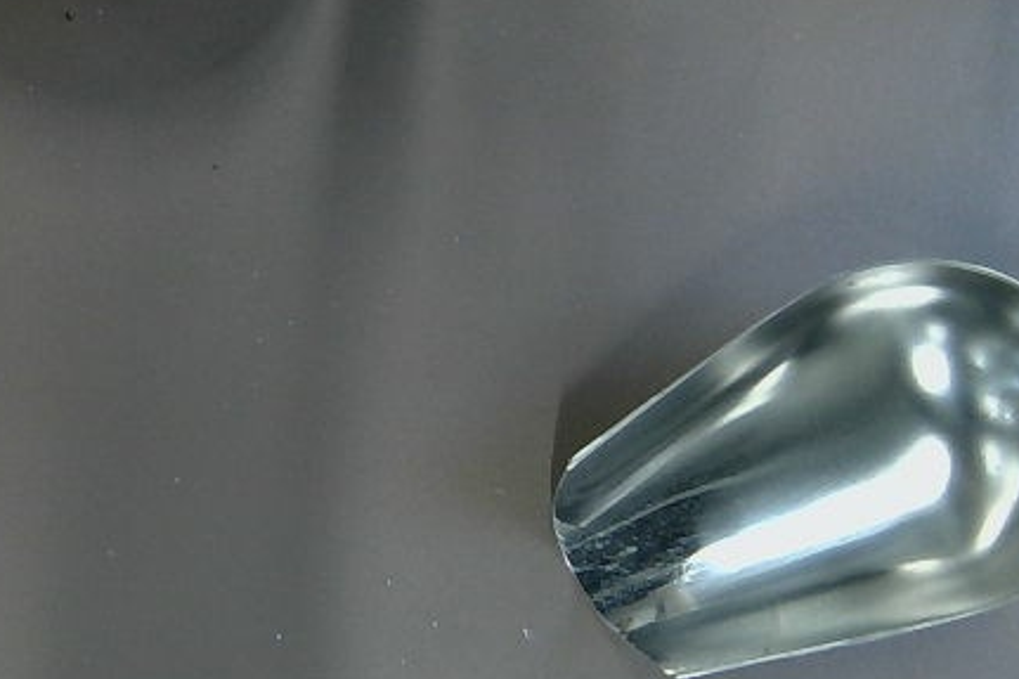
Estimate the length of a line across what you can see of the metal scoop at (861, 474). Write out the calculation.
Physical size ≈ 10.4 cm
Edges: (817, 290), (900, 633)
Size in pixels = √((900 − 817)² + (633 − 290)²) = 353 px
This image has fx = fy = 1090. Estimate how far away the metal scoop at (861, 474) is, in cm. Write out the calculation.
Depth = focal length × physical size / size in pixels = 1090 × 10.4 / 353 = 32.1 cm
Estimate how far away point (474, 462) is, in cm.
36.1
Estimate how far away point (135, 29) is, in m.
0.37
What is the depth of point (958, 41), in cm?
36.1
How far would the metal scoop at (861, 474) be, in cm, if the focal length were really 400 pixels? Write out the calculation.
Depth = focal length × physical size / size in pixels = 400 × 10.4 / 353 = 11.8 cm
